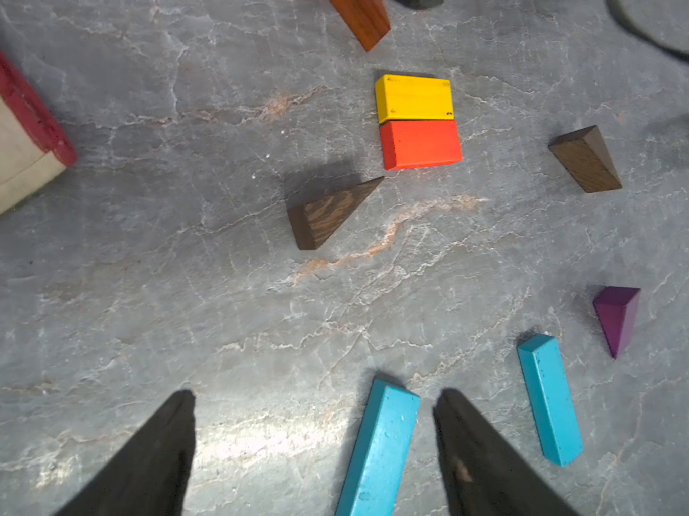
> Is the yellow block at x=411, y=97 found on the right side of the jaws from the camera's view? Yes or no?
yes
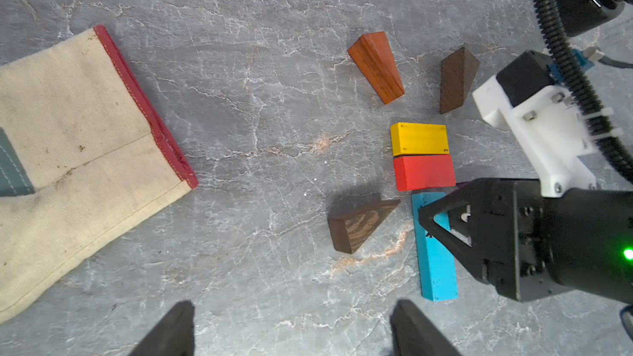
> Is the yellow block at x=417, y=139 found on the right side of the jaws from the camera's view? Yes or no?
yes
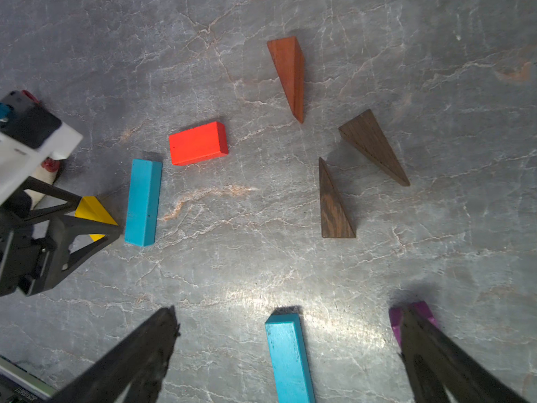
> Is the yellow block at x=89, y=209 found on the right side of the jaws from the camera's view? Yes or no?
no
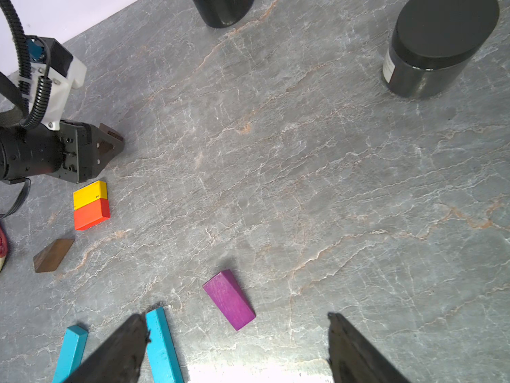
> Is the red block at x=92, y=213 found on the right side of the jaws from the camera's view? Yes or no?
no
